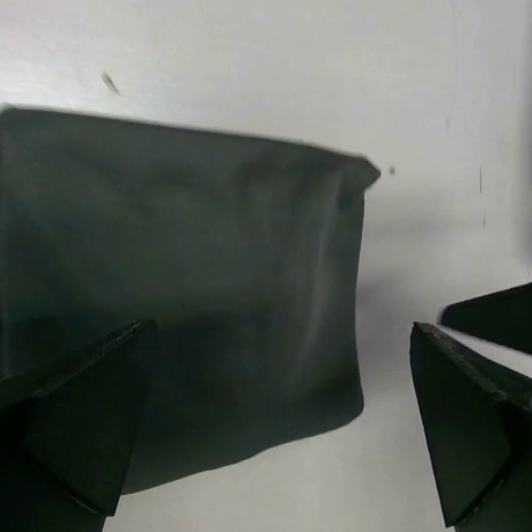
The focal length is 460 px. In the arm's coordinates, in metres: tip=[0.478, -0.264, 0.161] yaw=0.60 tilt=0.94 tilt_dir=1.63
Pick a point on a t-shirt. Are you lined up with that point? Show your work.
T-shirt: at (168, 265)
Spot straight below the gripper: (158, 287)
Gap right in the picture ≈ 0.007 m
Gap up in the picture ≈ 0.011 m
Picture right, in the arm's axes = (cos(yaw), sin(yaw)) = (cos(0.60), sin(0.60)) = (0.825, 0.565)
Picture up, in the arm's axes = (-sin(yaw), cos(yaw)) = (-0.565, 0.825)
Move = gap right × picture right + gap up × picture up = 0.007 × (0.825, 0.565) + 0.011 × (-0.565, 0.825) = (0.000, 0.013) m
Target = tip + move = (0.478, -0.264) + (0.000, 0.013) = (0.478, -0.251) m
Length of the move = √(0.000² + 0.013²) = 0.013 m
Lined up (within 0.02 m)? 0.013 < 0.02, so yes
